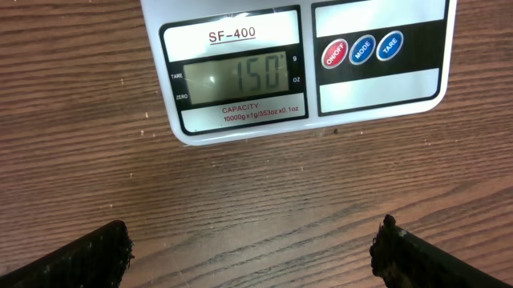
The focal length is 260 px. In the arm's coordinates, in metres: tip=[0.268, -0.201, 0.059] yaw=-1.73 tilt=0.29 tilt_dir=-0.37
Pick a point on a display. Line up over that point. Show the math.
Display: at (234, 78)
Going straight down, the gripper lands at: (249, 180)
Error right in the picture ~ -0.009 m
Error up in the picture ~ 0.059 m
Picture right, in the arm's axes = (cos(yaw), sin(yaw)) = (cos(-1.73), sin(-1.73)) = (-0.159, -0.987)
Picture up, in the arm's axes = (-sin(yaw), cos(yaw)) = (0.987, -0.159)
Move = error right * picture right + error up * picture up = -0.009 * (-0.159, -0.987) + 0.059 * (0.987, -0.159) = (0.060, 0.000) m
Target = tip + move = (0.268, -0.201) + (0.060, 0.000) = (0.328, -0.201) m
Length of the move = sqrt(0.060**2 + 0.000**2) = 0.060 m
Lined up before moving (within 0.02 m)? 0.060 >= 0.02, so no
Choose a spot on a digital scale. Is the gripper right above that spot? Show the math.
Digital scale: at (276, 66)
Going straight down, the gripper lands at: (249, 180)
Error right in the picture ~ 0.014 m
Error up in the picture ~ 0.066 m
Picture right, in the arm's axes = (cos(yaw), sin(yaw)) = (cos(-1.73), sin(-1.73)) = (-0.159, -0.987)
Picture up, in the arm's axes = (-sin(yaw), cos(yaw)) = (0.987, -0.159)
Move = error right * picture right + error up * picture up = 0.014 * (-0.159, -0.987) + 0.066 * (0.987, -0.159) = (0.063, -0.024) m
Target = tip + move = (0.268, -0.201) + (0.063, -0.024) = (0.331, -0.225) m
Length of the move = sqrt(0.063**2 + (-0.024)**2) = 0.067 m
Lined up (within 0.02 m)? 0.067 >= 0.02, so no
